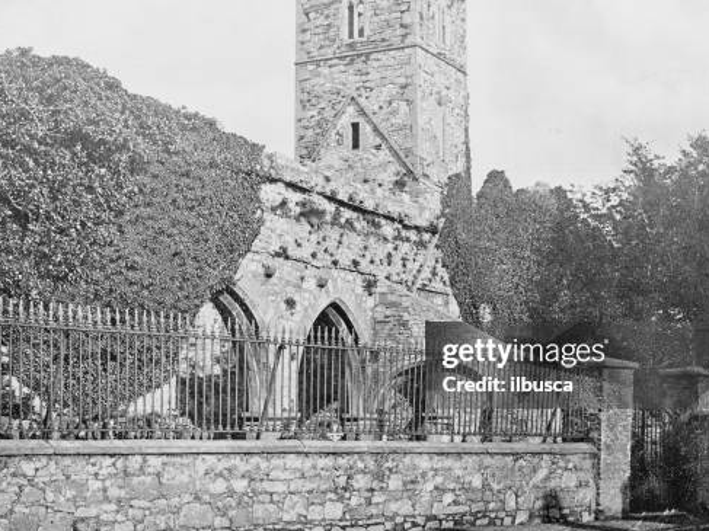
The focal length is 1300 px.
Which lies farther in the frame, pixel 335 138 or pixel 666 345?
pixel 335 138

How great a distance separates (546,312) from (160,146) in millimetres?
9479

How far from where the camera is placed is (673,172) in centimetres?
2316

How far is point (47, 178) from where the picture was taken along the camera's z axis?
17184 mm

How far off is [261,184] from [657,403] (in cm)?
707

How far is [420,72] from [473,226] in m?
4.41

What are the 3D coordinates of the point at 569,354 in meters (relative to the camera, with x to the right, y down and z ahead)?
(2.88, 1.19, 17.36)

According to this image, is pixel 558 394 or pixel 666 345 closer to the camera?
pixel 558 394

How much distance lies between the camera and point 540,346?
692 inches

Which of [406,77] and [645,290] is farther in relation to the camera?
[406,77]

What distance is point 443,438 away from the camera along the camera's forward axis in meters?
17.7

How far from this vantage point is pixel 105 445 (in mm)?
12616

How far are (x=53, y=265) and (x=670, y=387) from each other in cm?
873

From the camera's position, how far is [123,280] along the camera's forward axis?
17806 millimetres

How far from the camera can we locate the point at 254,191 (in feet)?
67.3

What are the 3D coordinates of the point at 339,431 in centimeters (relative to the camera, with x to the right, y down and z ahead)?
(-17, 199, 1553)

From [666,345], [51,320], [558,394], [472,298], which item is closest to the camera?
[51,320]

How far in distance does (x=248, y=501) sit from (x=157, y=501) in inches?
41.3

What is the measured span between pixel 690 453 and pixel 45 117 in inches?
390

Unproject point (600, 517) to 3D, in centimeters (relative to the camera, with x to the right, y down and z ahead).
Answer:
(313, 321, 1654)

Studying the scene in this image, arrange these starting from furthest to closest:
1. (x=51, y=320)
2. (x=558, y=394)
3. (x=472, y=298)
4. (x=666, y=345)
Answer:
(x=472, y=298) → (x=666, y=345) → (x=558, y=394) → (x=51, y=320)

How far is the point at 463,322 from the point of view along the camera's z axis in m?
26.6

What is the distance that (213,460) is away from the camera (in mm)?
13311
